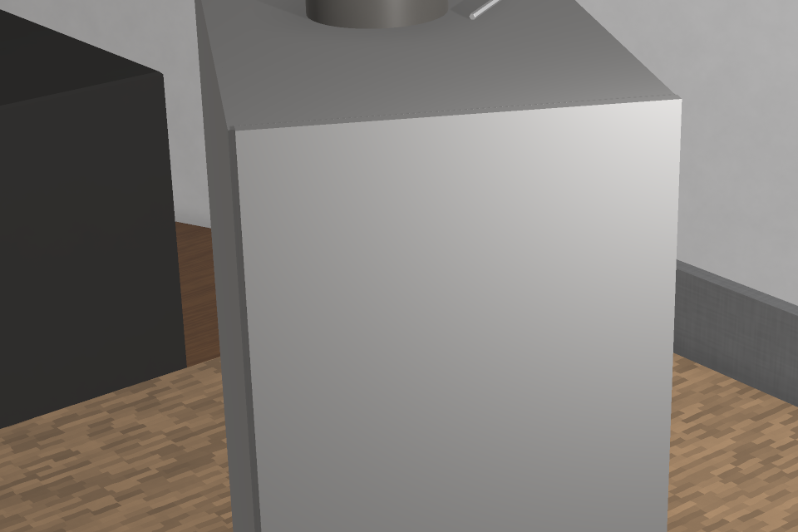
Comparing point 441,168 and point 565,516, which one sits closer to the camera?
point 441,168

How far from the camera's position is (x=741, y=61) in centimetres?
331.1

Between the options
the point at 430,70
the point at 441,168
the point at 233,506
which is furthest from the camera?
the point at 233,506

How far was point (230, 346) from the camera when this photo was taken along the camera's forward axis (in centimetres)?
112.8

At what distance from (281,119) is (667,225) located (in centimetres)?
21.4

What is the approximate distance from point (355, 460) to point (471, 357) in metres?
0.086

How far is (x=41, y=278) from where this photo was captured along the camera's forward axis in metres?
2.273

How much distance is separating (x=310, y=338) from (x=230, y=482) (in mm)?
526

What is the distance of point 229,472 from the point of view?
1.427 meters

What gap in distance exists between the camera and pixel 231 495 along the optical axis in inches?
56.53

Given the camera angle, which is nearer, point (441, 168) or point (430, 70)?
point (441, 168)

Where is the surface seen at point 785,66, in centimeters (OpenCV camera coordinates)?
(72.2, -37.4, 327.2)

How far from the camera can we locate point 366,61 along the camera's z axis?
99.6 centimetres

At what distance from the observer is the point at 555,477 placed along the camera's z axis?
0.981 metres

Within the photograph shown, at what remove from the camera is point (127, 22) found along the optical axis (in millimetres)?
4037

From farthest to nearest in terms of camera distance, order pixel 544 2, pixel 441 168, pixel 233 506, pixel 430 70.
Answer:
1. pixel 233 506
2. pixel 544 2
3. pixel 430 70
4. pixel 441 168

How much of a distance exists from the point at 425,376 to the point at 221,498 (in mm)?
779

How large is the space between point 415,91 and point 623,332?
0.173 m

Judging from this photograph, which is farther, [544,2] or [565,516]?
[544,2]

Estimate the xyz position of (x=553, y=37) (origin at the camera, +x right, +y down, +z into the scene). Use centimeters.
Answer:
(9.1, -13.5, 103.2)

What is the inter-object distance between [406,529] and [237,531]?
1.284 feet

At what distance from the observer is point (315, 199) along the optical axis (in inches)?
35.37

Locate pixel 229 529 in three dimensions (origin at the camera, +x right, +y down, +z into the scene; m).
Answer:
(-0.159, 0.245, 1.631)
